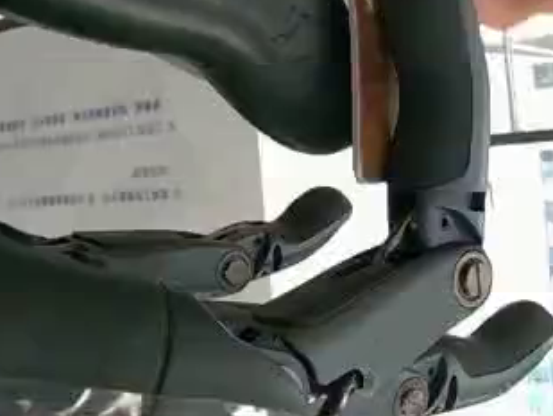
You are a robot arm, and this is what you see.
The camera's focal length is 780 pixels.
[request] The surface at (2, 106) or the surface at (187, 187): which one is farther away from the camera?
[reply] the surface at (2, 106)
[request] What distance separates the surface at (195, 216) from the camera?
[reply] approx. 3.64 meters
[request] What depth does the camera see the surface at (22, 40) at?
[reply] approx. 4.29 meters
